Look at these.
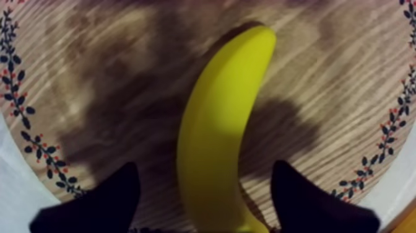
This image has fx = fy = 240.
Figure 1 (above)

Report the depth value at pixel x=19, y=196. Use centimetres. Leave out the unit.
14.6

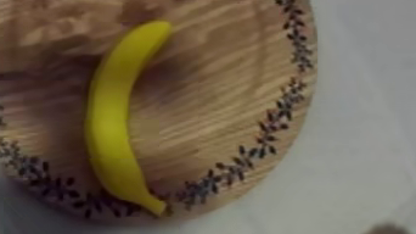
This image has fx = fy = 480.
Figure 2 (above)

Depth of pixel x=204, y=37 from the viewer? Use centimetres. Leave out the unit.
38.9

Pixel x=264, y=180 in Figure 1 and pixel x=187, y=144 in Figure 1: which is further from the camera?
pixel x=264, y=180 in Figure 1

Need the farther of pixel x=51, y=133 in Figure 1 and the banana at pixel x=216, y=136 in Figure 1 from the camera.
pixel x=51, y=133 in Figure 1

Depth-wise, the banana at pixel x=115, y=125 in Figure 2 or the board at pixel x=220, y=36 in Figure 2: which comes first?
banana

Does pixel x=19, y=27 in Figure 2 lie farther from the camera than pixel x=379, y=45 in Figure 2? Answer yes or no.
no

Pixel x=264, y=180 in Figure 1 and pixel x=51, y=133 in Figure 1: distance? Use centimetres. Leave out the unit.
14.0

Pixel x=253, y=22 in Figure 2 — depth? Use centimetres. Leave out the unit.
40.1

